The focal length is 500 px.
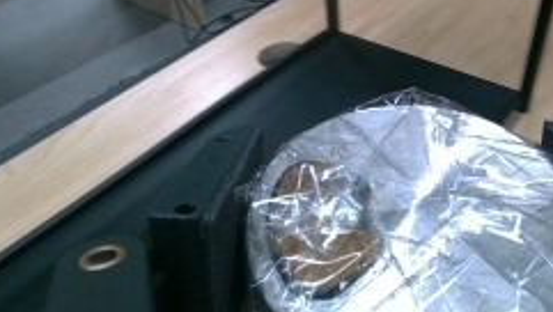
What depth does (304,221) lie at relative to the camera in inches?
3.03

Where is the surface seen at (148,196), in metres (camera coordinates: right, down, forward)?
(-0.096, 0.030, 0.398)

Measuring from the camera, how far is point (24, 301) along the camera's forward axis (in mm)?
349

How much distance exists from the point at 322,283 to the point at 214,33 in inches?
74.60

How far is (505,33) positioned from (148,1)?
1.786 m

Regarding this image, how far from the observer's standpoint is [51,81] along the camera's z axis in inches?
70.66

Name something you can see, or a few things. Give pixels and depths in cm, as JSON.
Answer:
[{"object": "foil-topped jar", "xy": [421, 237], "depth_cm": 7.4}]

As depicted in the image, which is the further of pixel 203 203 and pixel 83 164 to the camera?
pixel 83 164

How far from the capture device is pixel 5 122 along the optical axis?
64.96 inches

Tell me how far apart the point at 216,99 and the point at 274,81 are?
0.195 feet

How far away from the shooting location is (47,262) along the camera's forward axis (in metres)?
0.368

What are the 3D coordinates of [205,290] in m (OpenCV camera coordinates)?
(-0.010, 0.019, 0.074)

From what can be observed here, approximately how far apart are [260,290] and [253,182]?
2.1 centimetres

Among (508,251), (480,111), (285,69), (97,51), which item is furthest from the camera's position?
(97,51)

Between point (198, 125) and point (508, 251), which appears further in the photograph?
point (198, 125)

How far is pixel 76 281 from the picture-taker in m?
0.066

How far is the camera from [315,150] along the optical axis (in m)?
0.089

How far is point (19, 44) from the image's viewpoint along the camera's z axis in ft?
6.648
